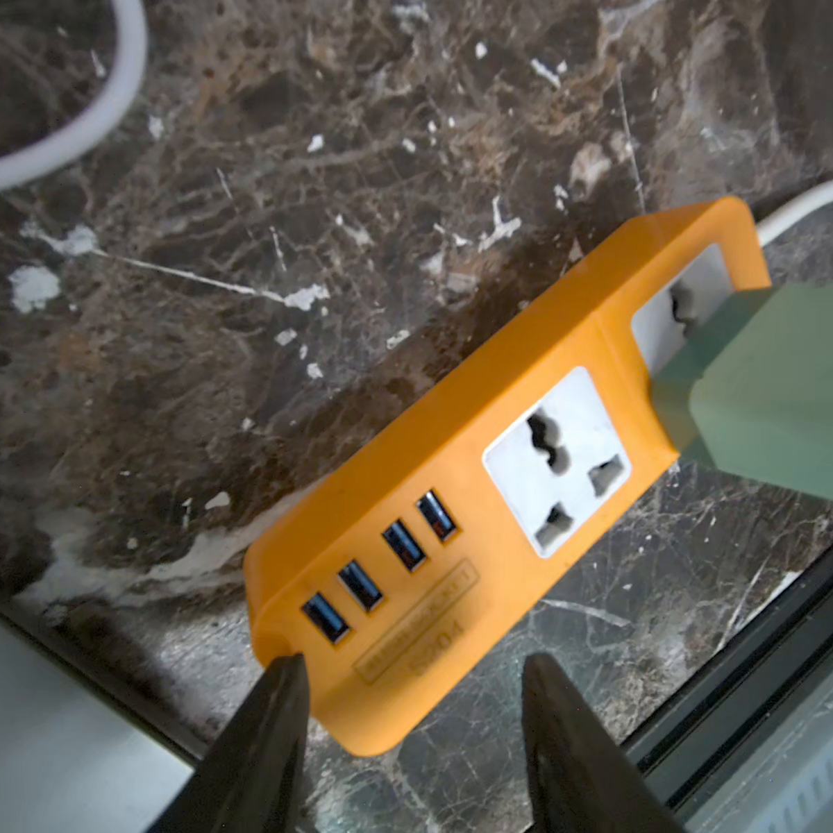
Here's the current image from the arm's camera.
hand lateral shift for the green charger at <825, 386>: right: 7.8 centimetres
finger alignment to the orange power strip at <426, 545>: right: 0.4 centimetres and up: 1.7 centimetres
the orange power strip at <426, 545> forward offset from the jaw tips along the approach axis: 1.9 centimetres
forward distance from fingertips along the approach axis to the green charger at <825, 386>: 1.9 centimetres
